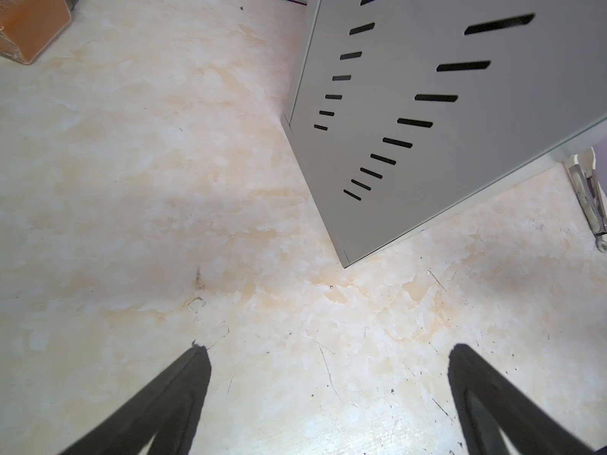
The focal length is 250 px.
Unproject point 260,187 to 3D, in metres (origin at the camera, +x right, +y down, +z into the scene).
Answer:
(-0.052, -0.047, 0.321)

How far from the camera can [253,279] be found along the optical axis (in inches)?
11.29

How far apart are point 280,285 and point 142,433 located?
0.222 metres

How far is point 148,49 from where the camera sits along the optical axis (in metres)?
0.345

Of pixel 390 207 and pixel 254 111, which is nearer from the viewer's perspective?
pixel 390 207

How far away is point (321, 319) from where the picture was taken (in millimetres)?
289

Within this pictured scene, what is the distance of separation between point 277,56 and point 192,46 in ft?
0.392

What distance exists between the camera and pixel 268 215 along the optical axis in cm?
31.3

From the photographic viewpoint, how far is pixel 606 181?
0.552m

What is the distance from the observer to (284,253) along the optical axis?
0.994 ft

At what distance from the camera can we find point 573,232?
43.7cm

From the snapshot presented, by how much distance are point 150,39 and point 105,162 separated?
18.0 cm

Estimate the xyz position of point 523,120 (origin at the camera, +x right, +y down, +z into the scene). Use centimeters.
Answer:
(9.6, -4.4, 10.1)

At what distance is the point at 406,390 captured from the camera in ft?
0.937

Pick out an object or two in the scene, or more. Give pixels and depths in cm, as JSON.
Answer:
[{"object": "floor", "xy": [156, 197], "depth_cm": 29.1}]

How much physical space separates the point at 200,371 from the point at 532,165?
16.4 cm

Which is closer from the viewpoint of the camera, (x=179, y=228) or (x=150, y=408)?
(x=150, y=408)

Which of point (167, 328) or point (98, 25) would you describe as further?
point (98, 25)
